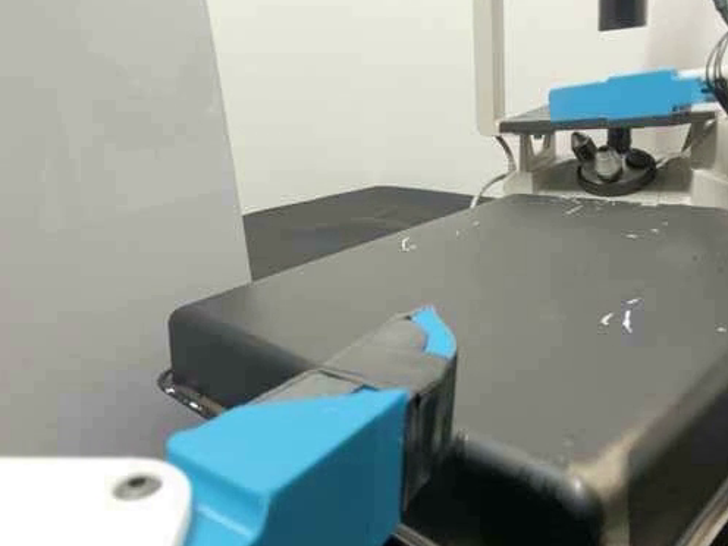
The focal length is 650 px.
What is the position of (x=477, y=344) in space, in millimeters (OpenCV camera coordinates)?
(50, 32, 295)

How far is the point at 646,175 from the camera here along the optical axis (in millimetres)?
647

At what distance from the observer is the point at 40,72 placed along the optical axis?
1.130 ft

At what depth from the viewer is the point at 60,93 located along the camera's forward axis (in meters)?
0.353

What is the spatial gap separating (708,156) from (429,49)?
2.426 feet

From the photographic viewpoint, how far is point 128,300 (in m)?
0.399

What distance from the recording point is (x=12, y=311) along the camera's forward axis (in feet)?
1.153

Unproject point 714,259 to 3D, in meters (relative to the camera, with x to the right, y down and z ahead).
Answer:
(0.193, -0.008, 0.375)

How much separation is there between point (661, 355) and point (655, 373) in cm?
1.6

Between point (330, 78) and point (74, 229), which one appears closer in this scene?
point (74, 229)

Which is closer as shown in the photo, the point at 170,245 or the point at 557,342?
the point at 557,342

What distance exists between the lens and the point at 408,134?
1.357 metres

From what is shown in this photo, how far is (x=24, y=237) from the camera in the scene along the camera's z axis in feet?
1.149

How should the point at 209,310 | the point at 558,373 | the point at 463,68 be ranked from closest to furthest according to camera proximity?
the point at 558,373 → the point at 209,310 → the point at 463,68

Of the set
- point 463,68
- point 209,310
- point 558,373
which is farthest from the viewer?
point 463,68

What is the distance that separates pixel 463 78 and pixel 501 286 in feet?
3.148

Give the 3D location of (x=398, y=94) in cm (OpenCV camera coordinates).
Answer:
(7.1, -36.7, 134.5)

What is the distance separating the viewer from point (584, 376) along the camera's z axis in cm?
25.9

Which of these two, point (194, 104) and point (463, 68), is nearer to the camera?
point (194, 104)

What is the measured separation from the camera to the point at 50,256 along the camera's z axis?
36.1 centimetres

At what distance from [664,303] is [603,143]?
0.395 meters

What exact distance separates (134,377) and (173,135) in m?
0.154

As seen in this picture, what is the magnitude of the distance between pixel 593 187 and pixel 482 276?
0.323 m
